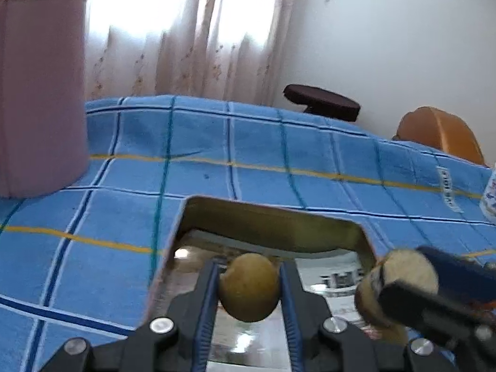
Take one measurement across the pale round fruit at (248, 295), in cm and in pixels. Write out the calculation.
True size ≈ 2.8 cm
Edges: (248, 253), (248, 322)
Size in pixels = 322 - 253 = 69 px
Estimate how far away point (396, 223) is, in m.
0.329
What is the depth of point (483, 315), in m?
0.078
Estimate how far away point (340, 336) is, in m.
0.071
